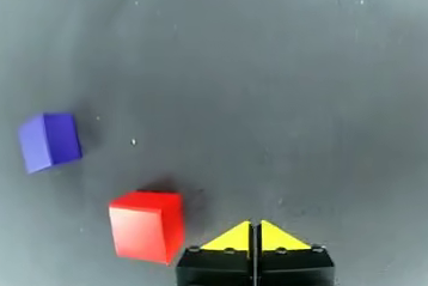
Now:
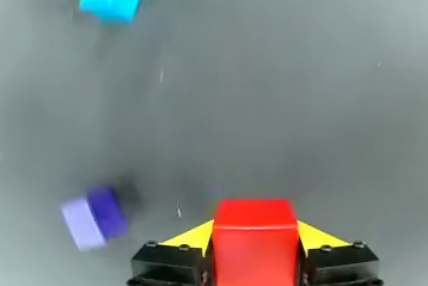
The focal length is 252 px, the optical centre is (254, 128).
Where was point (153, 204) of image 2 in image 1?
[109, 134]
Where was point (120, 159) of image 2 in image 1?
[84, 87]
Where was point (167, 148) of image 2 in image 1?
[130, 74]
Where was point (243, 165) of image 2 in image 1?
[203, 92]
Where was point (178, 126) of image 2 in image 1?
[144, 51]
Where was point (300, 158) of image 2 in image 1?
[266, 89]
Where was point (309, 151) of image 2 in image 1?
[276, 82]
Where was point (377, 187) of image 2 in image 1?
[356, 134]
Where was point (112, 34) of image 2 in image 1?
out of view
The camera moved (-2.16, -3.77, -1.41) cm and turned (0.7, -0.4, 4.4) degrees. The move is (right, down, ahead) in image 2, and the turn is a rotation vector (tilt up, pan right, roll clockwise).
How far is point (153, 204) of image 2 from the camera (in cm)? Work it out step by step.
Match in image 1: (109, 134)
Lens distortion: too large to triangulate
Estimated depth ≈ 15.1 cm
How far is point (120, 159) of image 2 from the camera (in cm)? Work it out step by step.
Match in image 1: (84, 87)
Lens distortion: too large to triangulate
Estimated depth ≈ 15.2 cm
